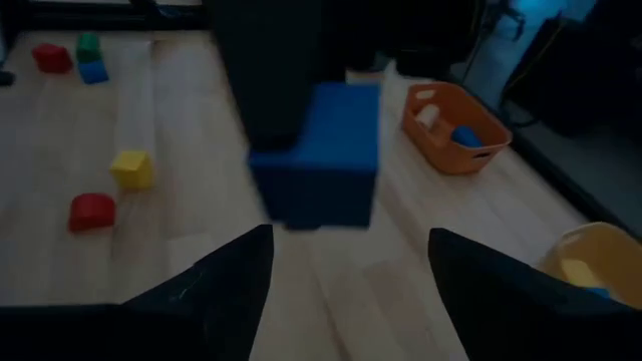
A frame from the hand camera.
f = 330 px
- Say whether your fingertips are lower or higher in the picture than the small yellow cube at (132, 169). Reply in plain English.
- In the picture, the fingertips appear lower than the small yellow cube at (132, 169).
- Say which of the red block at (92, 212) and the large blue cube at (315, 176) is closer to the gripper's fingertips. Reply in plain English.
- The jaws are nearer to one of the red block at (92, 212) and the large blue cube at (315, 176), namely the large blue cube.
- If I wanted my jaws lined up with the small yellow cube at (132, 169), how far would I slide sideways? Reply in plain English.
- To line the gripper up with the small yellow cube at (132, 169), it needs to move 8.5 inches to the left.
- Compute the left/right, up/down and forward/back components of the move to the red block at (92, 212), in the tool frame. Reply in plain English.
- In the gripper's own frame, the offset from the fingertips to the red block at (92, 212) is 9.4 inches to the left, 3.3 inches down and 7.5 inches forward.
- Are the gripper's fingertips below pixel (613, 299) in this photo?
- No.
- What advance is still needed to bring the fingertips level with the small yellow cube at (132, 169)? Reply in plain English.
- The fingertips would come level with the small yellow cube at (132, 169) after a forward move of 9.2 inches.
